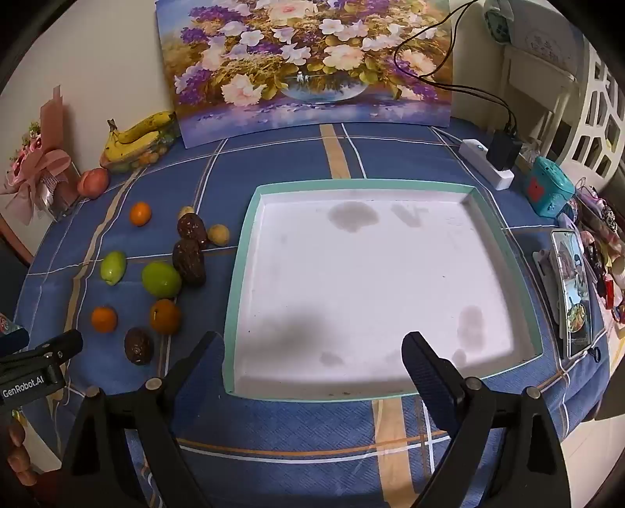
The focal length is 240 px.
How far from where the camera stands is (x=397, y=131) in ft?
1.277

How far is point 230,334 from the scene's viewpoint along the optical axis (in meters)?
0.186

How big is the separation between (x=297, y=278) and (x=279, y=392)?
0.358 feet

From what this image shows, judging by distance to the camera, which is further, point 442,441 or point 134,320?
point 134,320

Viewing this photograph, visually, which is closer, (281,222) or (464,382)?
(464,382)

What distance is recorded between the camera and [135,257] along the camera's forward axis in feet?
0.886

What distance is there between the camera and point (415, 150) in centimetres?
34.9

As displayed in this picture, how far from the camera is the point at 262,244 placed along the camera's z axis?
25.9 centimetres

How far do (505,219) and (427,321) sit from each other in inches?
8.70

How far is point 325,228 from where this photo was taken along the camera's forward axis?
10.44 inches

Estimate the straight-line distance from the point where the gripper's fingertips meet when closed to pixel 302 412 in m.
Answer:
0.088

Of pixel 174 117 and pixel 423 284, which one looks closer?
pixel 423 284

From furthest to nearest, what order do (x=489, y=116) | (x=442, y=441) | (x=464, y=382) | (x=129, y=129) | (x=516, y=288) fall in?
(x=489, y=116) → (x=129, y=129) → (x=516, y=288) → (x=442, y=441) → (x=464, y=382)

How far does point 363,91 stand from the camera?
14.38 inches

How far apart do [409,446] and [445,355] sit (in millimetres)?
86

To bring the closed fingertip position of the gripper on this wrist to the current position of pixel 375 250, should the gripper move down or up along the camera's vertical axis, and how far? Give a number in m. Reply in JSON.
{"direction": "up", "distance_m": 0.055}

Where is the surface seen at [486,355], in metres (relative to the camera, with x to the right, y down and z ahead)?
(0.168, 0.083, 0.173)

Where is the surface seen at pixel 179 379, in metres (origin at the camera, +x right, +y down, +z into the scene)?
(-0.047, 0.039, 0.069)

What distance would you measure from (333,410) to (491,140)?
648 mm

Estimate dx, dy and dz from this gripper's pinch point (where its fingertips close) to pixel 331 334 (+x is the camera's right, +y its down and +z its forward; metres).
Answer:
(0.016, 0.021, 0.073)

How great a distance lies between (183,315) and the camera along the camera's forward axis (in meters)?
0.221

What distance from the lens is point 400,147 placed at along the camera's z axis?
1.158 ft

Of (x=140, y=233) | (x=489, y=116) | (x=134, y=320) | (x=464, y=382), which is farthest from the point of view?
(x=489, y=116)

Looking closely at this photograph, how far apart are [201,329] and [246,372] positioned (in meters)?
0.065

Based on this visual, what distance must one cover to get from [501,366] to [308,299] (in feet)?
0.681

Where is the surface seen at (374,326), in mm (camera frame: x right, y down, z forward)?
(55, 51, 202)

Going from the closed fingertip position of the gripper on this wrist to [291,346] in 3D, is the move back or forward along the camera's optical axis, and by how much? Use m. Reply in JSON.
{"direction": "forward", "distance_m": 0.069}
